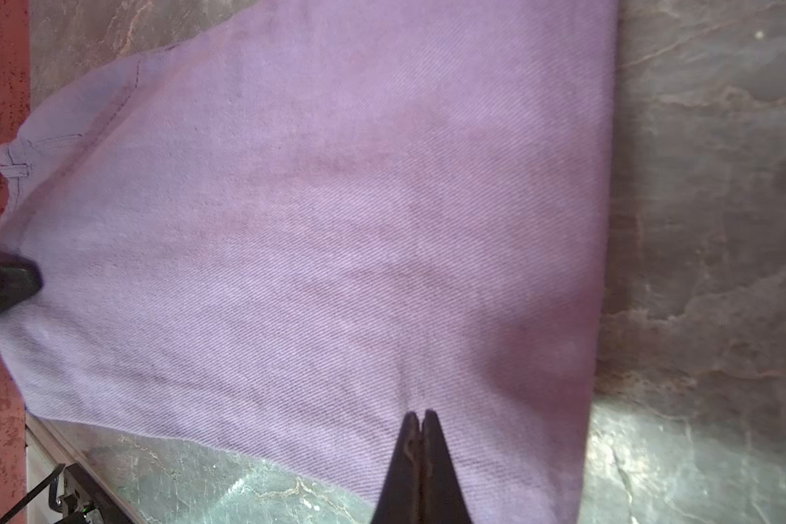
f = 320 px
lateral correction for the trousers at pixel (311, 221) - Left by 0.04 m
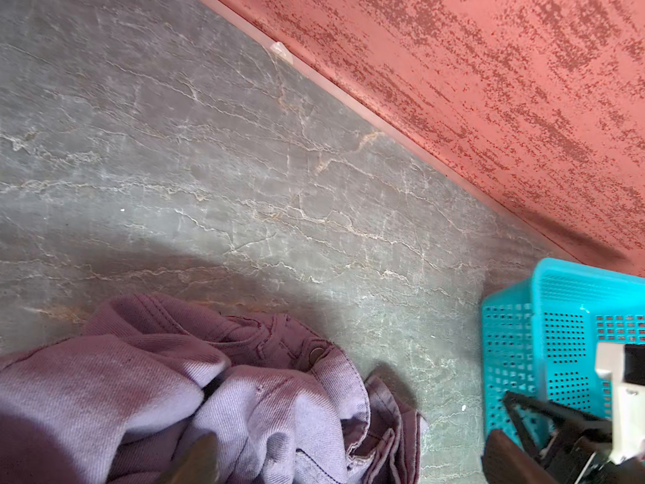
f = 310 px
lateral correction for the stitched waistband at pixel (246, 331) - Left by 0.09 m
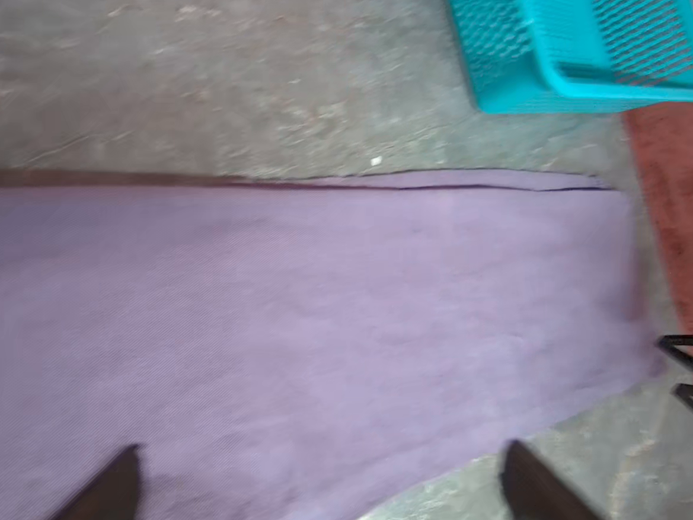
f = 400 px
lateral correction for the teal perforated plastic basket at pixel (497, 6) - Right by 0.18 m
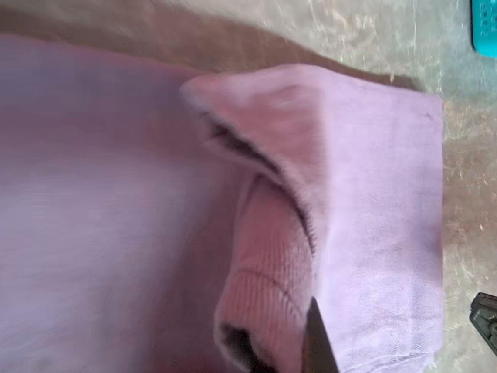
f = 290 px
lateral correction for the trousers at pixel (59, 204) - Left by 0.12 m
